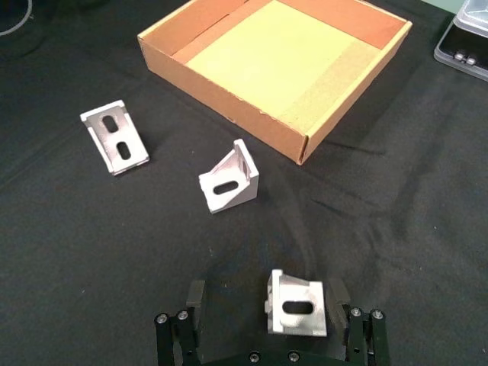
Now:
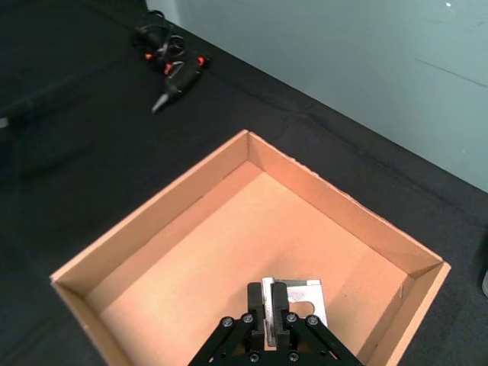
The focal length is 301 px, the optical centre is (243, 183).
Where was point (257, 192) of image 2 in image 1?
[271, 11]
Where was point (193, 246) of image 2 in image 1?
[229, 40]
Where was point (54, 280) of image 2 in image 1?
[141, 37]
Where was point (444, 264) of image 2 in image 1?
[407, 23]
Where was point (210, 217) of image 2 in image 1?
[238, 25]
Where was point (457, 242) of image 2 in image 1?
[418, 34]
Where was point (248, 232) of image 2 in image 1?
[267, 32]
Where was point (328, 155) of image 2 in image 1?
out of view
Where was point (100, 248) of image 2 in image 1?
[168, 24]
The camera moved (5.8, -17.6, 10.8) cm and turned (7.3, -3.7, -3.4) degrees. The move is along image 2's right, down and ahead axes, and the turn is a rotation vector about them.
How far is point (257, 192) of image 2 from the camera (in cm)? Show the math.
In image 1: (271, 11)
Lens distortion: small
With the camera's turn undone = (271, 11) rotated by (-7.3, 3.7, 3.4) degrees = (297, 60)
Parallax in y = 60 - 192 = -132 px
Pixels from centre = 60 - 183 = -123 px
Depth = (focal length * move down - pixels from centre * move ahead) / parallax = (301 * (-17.6) - (-123) * 10.8) / (-132) = (-5297.6 - (-1328.4)) / (-132) = -3969.2 / (-132) = 30.1 cm
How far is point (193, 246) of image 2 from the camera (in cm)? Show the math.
In image 1: (229, 40)
Lens distortion: small
With the camera's turn undone = (229, 40) rotated by (-7.3, 3.7, 3.4) degrees = (256, 85)
Parallax in y = 85 - 246 = -161 px
Pixels from centre = 85 - 183 = -98 px
Depth = (focal length * move down - pixels from centre * move ahead) / parallax = (301 * (-17.6) - (-98) * 10.8) / (-161) = (-5297.6 - (-1058.4)) / (-161) = -4239.2 / (-161) = 26.3 cm
